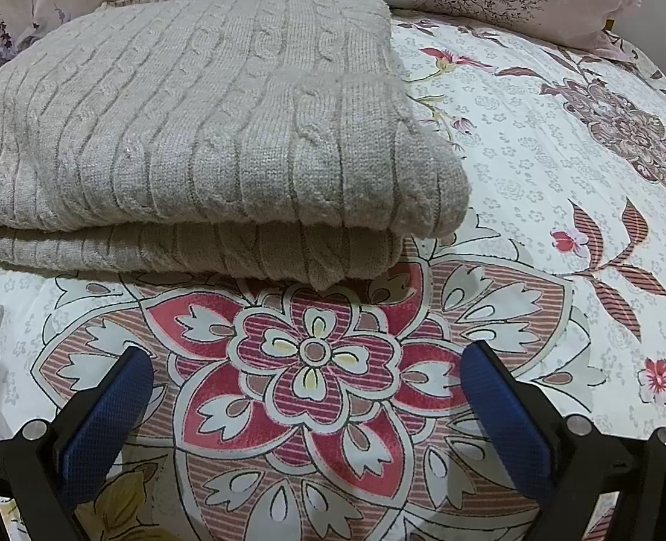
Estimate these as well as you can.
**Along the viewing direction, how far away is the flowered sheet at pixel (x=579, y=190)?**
Maybe 141 mm.

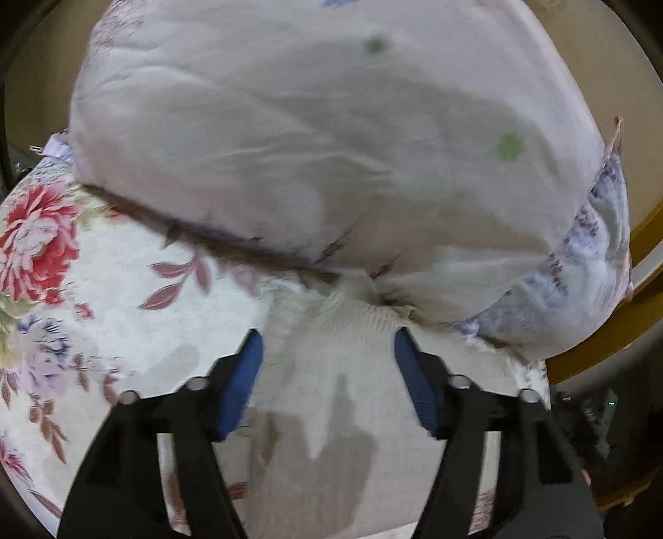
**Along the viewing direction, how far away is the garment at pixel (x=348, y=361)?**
Maybe 213 mm.

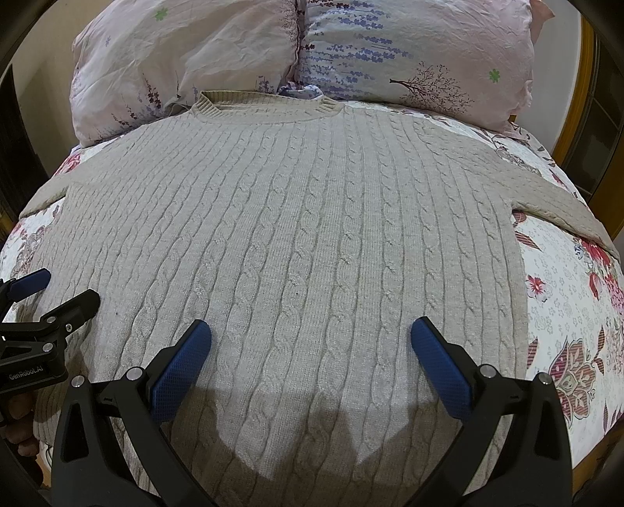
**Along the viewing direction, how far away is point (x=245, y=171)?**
Maybe 167 mm.

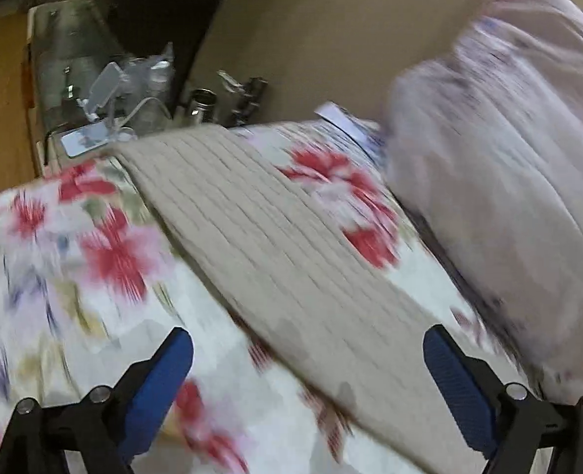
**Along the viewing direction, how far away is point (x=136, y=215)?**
Maybe 149 mm.

